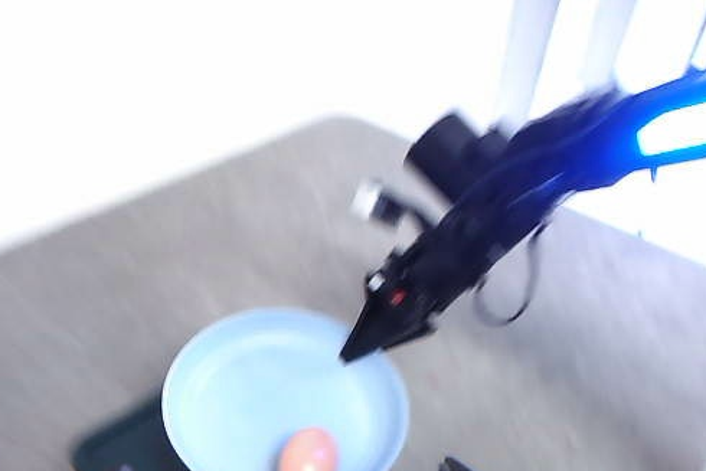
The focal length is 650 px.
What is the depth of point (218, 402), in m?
0.63
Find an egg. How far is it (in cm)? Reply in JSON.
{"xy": [307, 465], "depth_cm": 54.9}
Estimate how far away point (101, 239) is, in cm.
88.6
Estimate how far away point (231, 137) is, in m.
1.08
